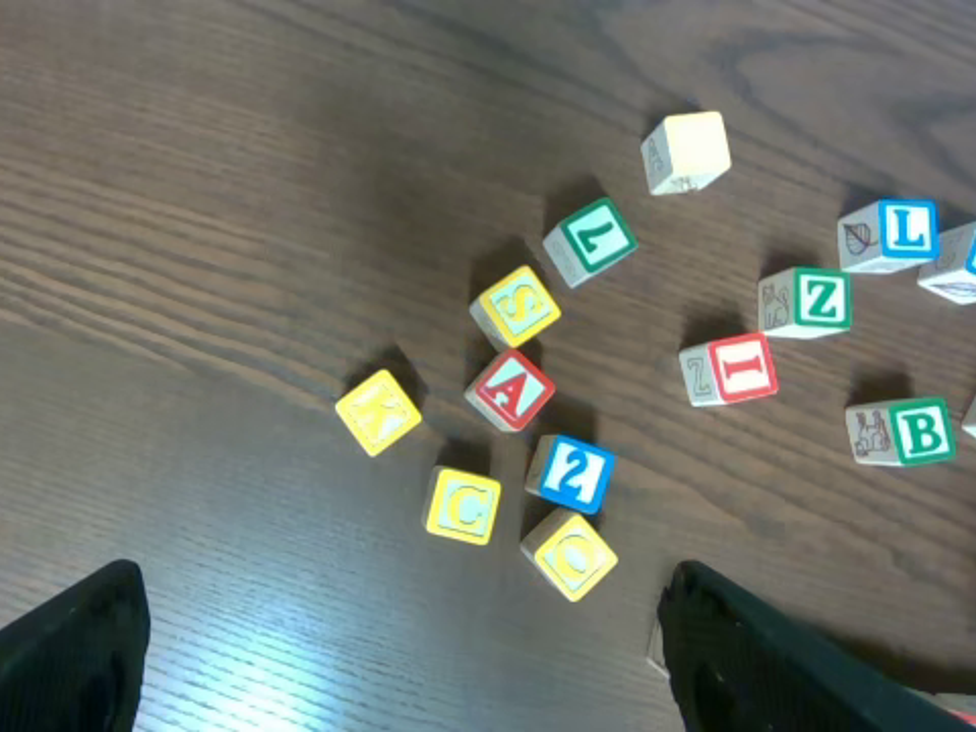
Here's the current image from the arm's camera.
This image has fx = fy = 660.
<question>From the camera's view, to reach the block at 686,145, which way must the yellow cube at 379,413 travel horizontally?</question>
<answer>right</answer>
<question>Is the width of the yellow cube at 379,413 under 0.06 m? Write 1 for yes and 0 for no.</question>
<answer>1</answer>
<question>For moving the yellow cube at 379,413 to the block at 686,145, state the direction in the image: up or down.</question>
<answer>up</answer>
